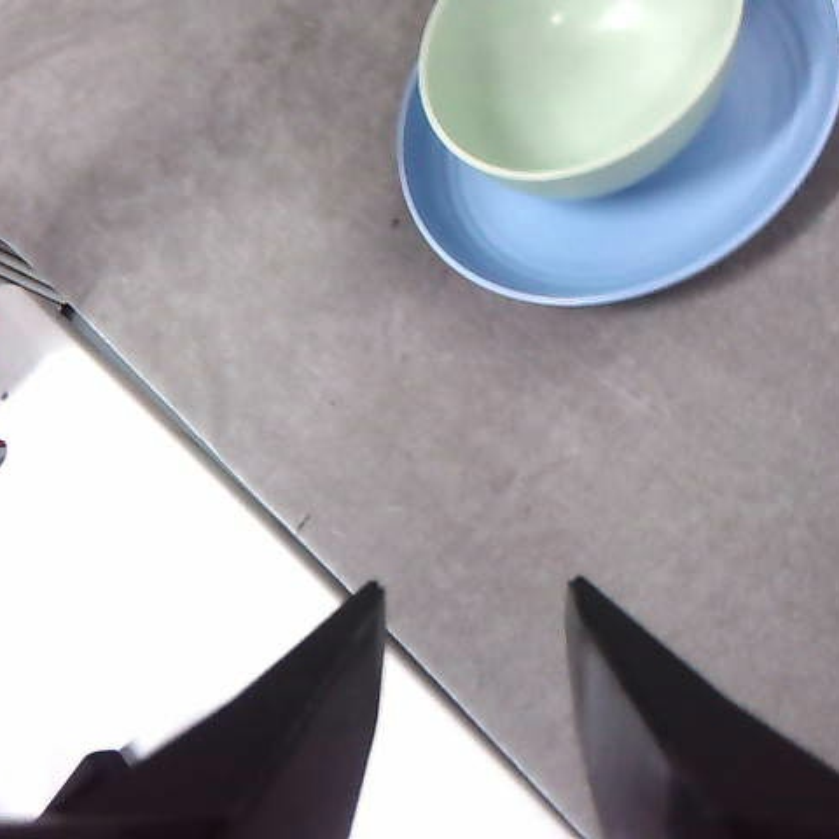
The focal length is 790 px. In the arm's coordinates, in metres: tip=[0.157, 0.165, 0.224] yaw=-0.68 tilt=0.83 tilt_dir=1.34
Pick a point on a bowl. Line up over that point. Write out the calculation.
Bowl: at (565, 97)
Spot straight below the gripper: (699, 669)
Gap right in the image ≈ -0.038 m
Gap up in the image ≈ 0.266 m
Image right, in the arm's axes = (cos(yaw), sin(yaw)) = (cos(-0.68), sin(-0.68)) = (0.778, -0.629)
Image up, in the arm's axes = (-sin(yaw), cos(yaw)) = (0.629, 0.778)
Move = gap right × image right + gap up × image up = -0.038 × (0.778, -0.629) + 0.266 × (0.629, 0.778) = (0.138, 0.231) m
Target = tip + move = (0.157, 0.165) + (0.138, 0.231) = (0.295, 0.396) m
Distance to move = √(0.138² + 0.231²) = 0.269 m
Lined up before moving (within 0.02 m)? 0.269 ≥ 0.02, so no
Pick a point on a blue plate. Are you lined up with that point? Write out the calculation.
Blue plate: at (610, 249)
Spot straight below the gripper: (699, 669)
Gap right in the image ≈ -0.021 m
Gap up in the image ≈ 0.180 m
Image right, in the arm's axes = (cos(yaw), sin(yaw)) = (cos(-0.68), sin(-0.68)) = (0.778, -0.629)
Image up, in the arm's axes = (-sin(yaw), cos(yaw)) = (0.629, 0.778)
Move = gap right × image right + gap up × image up = -0.021 × (0.778, -0.629) + 0.180 × (0.629, 0.778) = (0.097, 0.153) m
Target = tip + move = (0.157, 0.165) + (0.097, 0.153) = (0.254, 0.318) m
Distance to move = √(0.097² + 0.153²) = 0.181 m
Lined up (within 0.02 m)? 0.181 ≥ 0.02, so no
